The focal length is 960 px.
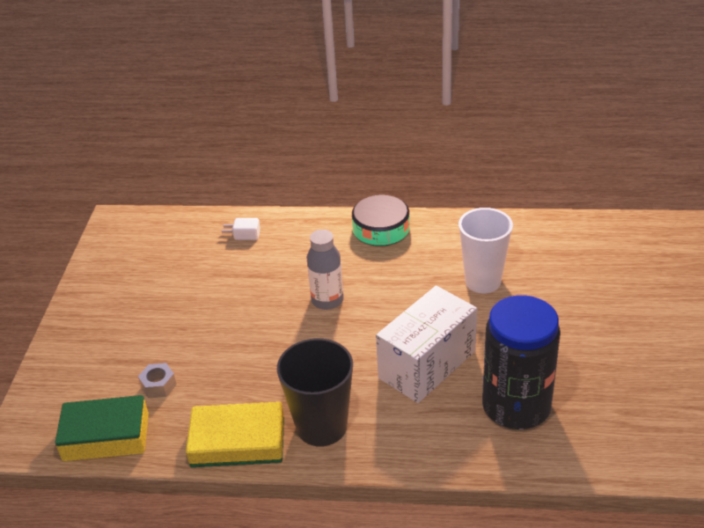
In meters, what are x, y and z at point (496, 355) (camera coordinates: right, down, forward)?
(0.159, 0.100, 1.055)

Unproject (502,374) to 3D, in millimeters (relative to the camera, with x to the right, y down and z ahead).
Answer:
(167, 122, 1065)

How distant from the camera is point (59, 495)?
6.760 ft

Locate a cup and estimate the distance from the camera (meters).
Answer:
(314, 375), 1.131 meters

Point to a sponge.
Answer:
(102, 428)

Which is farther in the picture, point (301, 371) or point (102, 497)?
point (102, 497)

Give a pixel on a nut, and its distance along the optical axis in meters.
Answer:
[154,375], 1.208 meters

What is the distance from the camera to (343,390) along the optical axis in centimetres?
106.0

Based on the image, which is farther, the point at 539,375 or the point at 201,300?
the point at 201,300

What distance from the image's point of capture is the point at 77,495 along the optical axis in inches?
81.02

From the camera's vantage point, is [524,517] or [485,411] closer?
[485,411]

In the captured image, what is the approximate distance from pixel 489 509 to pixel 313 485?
3.241 ft

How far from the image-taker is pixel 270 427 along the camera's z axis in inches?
43.57

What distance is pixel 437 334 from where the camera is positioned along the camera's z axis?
113.9 cm

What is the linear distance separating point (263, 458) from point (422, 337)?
0.23 meters

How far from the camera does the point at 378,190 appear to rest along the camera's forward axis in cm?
283.9

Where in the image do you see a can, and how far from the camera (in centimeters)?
[380,220], 138.0 centimeters

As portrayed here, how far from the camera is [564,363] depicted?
1.20m

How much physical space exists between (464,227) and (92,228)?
22.55 inches

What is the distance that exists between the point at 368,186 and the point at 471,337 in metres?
1.70

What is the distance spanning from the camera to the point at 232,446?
1.09 metres
